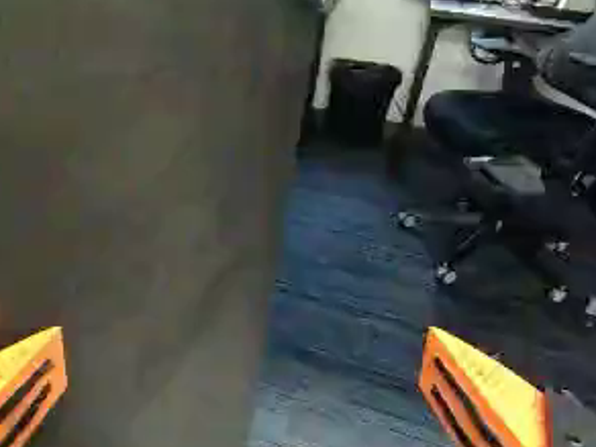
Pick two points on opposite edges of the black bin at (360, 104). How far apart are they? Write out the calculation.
Actual size ~ 32.7 cm
Edge pixels: (327, 100), (388, 108)
Size in pixels = sqrt((388 - 327)**2 + (108 - 100)**2) = 62 px
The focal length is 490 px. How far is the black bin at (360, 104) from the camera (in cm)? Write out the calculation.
Distance from the camera = focal length * actual size / size in pixels = 490 * 32.7 / 62 = 258.4 cm
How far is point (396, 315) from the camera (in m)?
1.543
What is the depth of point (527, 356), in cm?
143.0
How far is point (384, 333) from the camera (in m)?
1.468
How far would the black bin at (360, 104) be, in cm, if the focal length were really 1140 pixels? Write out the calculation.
Distance from the camera = focal length * actual size / size in pixels = 1140 * 32.7 / 62 = 601.3 cm
